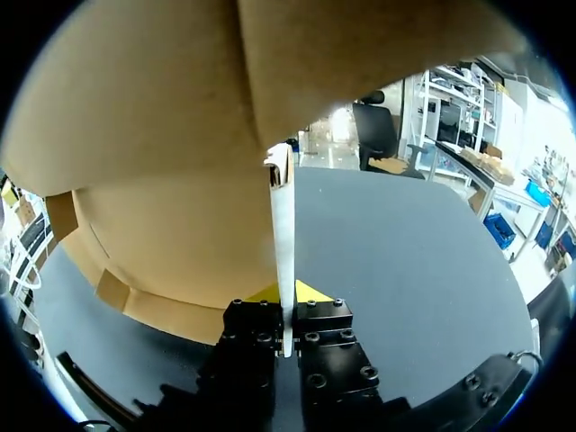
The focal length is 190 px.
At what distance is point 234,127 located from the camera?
6.4 centimetres

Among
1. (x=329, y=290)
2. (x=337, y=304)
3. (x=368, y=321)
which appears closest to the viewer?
(x=337, y=304)

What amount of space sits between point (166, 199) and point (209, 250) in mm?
41

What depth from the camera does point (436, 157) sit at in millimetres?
1121

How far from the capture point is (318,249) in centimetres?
25.5

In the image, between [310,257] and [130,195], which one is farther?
[310,257]

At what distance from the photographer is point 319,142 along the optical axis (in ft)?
11.554

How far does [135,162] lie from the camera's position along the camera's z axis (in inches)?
2.93

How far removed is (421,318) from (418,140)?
284.1 centimetres

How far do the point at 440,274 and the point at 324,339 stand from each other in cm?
23.7

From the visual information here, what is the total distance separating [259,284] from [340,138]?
406.8cm

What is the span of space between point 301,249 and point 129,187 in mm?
216

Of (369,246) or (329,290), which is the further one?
(369,246)

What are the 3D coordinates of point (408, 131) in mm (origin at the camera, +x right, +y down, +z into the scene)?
(1779, -1274, 2246)

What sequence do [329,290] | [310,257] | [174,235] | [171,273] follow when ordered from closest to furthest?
[174,235]
[171,273]
[329,290]
[310,257]

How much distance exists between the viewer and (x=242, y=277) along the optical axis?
0.395 ft

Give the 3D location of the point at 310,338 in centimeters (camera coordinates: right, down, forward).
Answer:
(0.8, 4.8, 6.3)

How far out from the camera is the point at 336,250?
252mm

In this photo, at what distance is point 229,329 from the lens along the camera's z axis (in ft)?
0.218

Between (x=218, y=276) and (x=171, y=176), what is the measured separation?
0.075 meters

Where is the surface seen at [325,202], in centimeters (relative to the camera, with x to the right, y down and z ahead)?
(6.6, -2.5, 35.2)

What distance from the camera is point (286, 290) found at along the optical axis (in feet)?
0.260

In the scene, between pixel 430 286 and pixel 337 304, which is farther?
pixel 430 286
